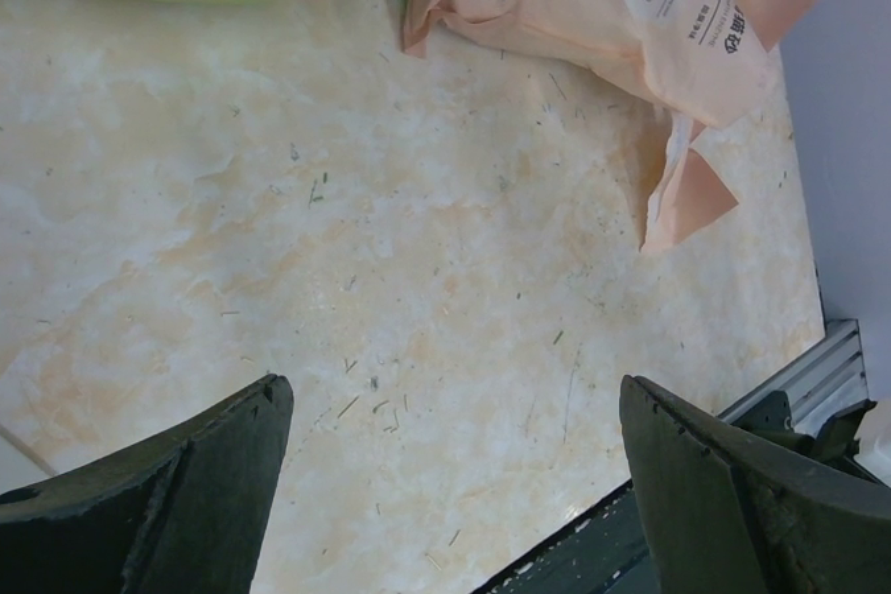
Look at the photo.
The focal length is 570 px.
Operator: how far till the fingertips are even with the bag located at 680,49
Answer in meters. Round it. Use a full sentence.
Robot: Along the gripper's pointing direction, the bag located at 680,49 lies ahead of the fingertips by 0.30 m.
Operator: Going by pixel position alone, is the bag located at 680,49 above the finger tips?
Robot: Yes.
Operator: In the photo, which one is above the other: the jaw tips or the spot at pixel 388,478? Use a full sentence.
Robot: The jaw tips appear above the spot at pixel 388,478 in the photo.
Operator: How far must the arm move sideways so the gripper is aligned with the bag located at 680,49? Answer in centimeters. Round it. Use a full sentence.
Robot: The left/right displacement of the bag located at 680,49 relative to the tool tip is 15 cm to the right.
